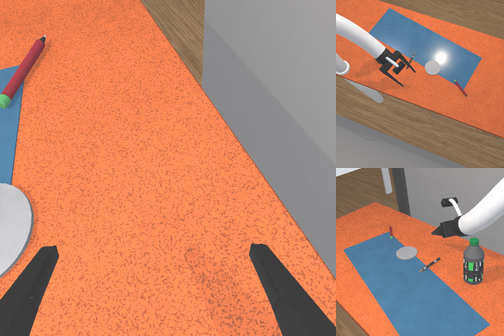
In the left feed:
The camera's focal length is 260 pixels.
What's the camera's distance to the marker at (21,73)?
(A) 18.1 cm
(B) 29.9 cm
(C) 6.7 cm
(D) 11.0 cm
(B)
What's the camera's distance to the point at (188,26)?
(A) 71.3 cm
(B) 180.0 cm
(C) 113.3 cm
(B)
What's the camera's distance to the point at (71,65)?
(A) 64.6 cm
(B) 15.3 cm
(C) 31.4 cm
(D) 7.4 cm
(C)
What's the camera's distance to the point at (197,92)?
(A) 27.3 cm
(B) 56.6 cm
(A)
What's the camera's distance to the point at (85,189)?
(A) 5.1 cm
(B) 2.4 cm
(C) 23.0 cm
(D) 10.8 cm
(C)
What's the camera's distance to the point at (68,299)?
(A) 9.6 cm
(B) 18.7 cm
(B)
